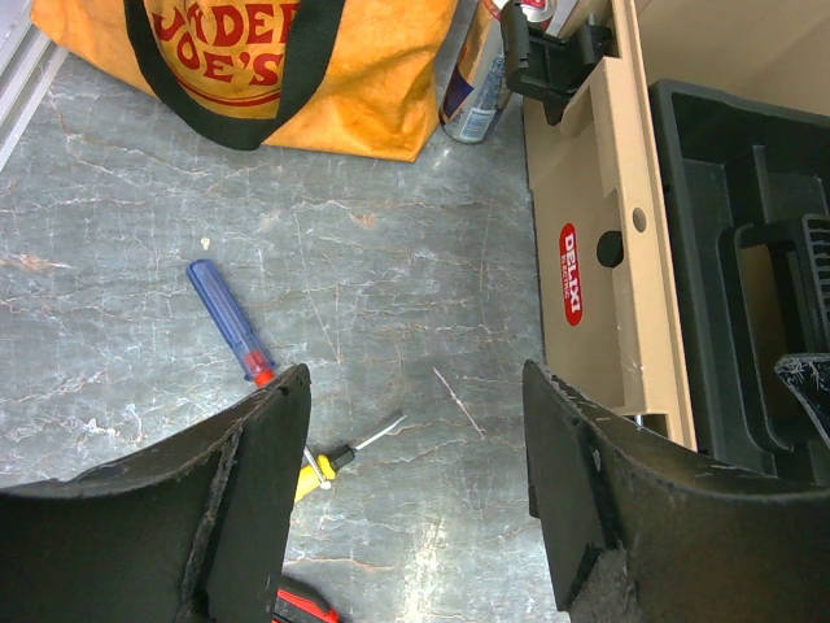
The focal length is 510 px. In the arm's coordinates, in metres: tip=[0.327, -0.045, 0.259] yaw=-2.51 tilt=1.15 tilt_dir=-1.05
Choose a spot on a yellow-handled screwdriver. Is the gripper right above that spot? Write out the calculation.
Yellow-handled screwdriver: at (341, 457)
Going straight down, the gripper lands at: (337, 426)
Error right in the image ~ 0.003 m
Error up in the image ~ -0.022 m
Image right, in the arm's axes = (cos(yaw), sin(yaw)) = (cos(-2.51), sin(-2.51)) = (-0.807, -0.590)
Image up, in the arm's axes = (-sin(yaw), cos(yaw)) = (0.590, -0.807)
Move = error right * image right + error up * image up = 0.003 * (-0.807, -0.590) + (-0.022) * (0.590, -0.807) = (-0.015, 0.016) m
New position = tip + move = (0.327, -0.045) + (-0.015, 0.016) = (0.312, -0.029) m
Distance to move = sqrt((-0.015)**2 + 0.016**2) = 0.022 m
Lined up (within 0.02 m)? 0.022 >= 0.02, so no
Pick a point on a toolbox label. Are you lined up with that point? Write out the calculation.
Toolbox label: at (572, 286)
Going straight down, the gripper lands at: (337, 426)
Error right in the image ~ 0.161 m
Error up in the image ~ 0.099 m
Image right, in the arm's axes = (cos(yaw), sin(yaw)) = (cos(-2.51), sin(-2.51)) = (-0.807, -0.590)
Image up, in the arm's axes = (-sin(yaw), cos(yaw)) = (0.590, -0.807)
Move = error right * image right + error up * image up = 0.161 * (-0.807, -0.590) + 0.099 * (0.590, -0.807) = (-0.072, -0.175) m
New position = tip + move = (0.327, -0.045) + (-0.072, -0.175) = (0.255, -0.220) m
Distance to move = sqrt((-0.072)**2 + (-0.175)**2) = 0.189 m
Lined up (within 0.02 m)? 0.189 >= 0.02, so no
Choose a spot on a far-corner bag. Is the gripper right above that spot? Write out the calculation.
Far-corner bag: at (313, 74)
Going straight down, the gripper lands at: (337, 426)
Error right in the image ~ -0.034 m
Error up in the image ~ 0.222 m
Image right, in the arm's axes = (cos(yaw), sin(yaw)) = (cos(-2.51), sin(-2.51)) = (-0.807, -0.590)
Image up, in the arm's axes = (-sin(yaw), cos(yaw)) = (0.590, -0.807)
Move = error right * image right + error up * image up = -0.034 * (-0.807, -0.590) + 0.222 * (0.590, -0.807) = (0.158, -0.159) m
New position = tip + move = (0.327, -0.045) + (0.158, -0.159) = (0.485, -0.204) m
Distance to move = sqrt(0.158**2 + (-0.159)**2) = 0.224 m
Lined up (within 0.02 m)? 0.224 >= 0.02, so no
